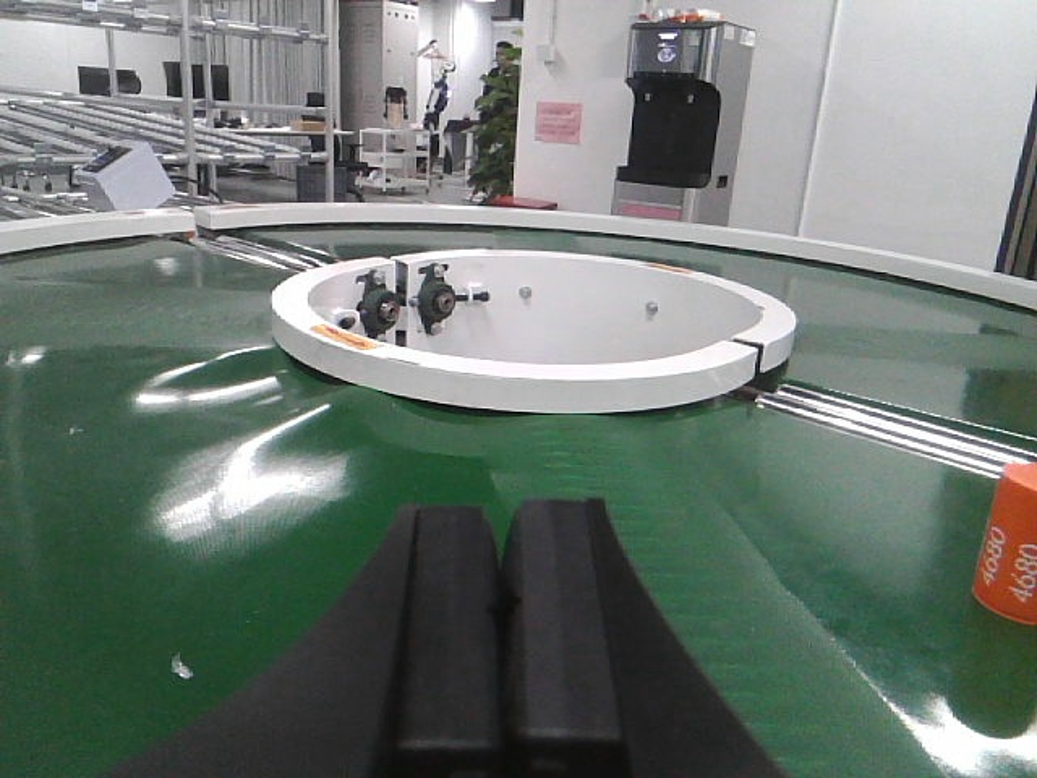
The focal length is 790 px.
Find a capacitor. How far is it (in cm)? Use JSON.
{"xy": [1008, 543], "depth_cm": 42.5}
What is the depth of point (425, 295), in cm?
111.2
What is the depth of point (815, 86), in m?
3.340
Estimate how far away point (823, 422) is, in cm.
70.3
